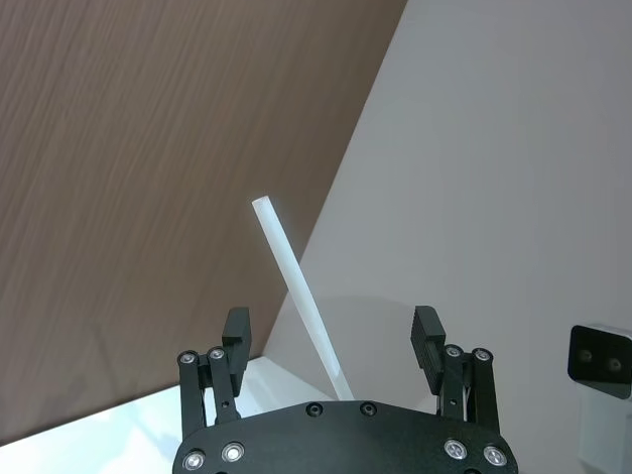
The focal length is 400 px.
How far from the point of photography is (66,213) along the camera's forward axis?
0.36 metres

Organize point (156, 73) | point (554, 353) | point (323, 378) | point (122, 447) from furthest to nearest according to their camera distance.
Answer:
point (323, 378) > point (554, 353) > point (122, 447) > point (156, 73)

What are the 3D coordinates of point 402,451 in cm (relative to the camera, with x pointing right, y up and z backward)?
(2.7, -6.7, -12.2)

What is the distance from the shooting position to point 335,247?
81.0cm

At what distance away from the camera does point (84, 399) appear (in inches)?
18.50

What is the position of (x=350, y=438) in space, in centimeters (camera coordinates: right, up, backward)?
(1.1, -6.4, -12.6)

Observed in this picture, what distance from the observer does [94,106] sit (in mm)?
343

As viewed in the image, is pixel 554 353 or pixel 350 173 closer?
pixel 554 353

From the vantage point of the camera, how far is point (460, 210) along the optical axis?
708mm

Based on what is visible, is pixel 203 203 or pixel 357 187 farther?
pixel 357 187

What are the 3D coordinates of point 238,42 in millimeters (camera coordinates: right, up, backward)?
(-89, 224, -455)

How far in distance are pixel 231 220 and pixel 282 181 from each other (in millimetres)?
126

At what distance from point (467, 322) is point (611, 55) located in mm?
477

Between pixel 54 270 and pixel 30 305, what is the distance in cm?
3.7

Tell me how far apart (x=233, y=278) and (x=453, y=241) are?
0.39 m

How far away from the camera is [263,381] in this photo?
0.76 m

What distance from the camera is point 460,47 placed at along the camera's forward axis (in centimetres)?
72.2

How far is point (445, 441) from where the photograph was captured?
0.12m

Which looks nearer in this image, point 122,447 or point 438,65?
point 122,447

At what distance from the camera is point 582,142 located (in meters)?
0.62

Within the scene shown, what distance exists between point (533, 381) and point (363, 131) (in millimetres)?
540

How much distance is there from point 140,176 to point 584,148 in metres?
0.64

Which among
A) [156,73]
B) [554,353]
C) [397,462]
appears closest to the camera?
[397,462]
